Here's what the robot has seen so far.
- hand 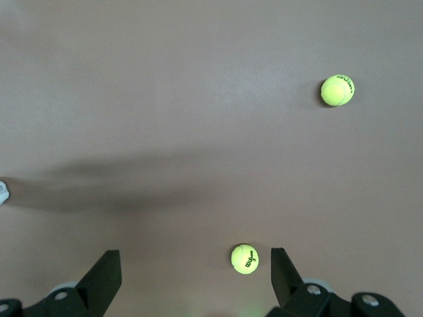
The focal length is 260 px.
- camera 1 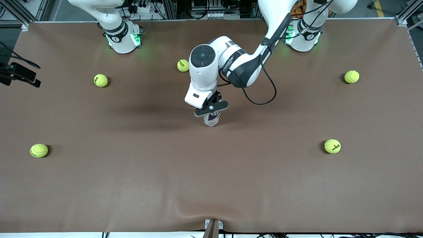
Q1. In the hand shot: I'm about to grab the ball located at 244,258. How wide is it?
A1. Approx. 6.8 centimeters.

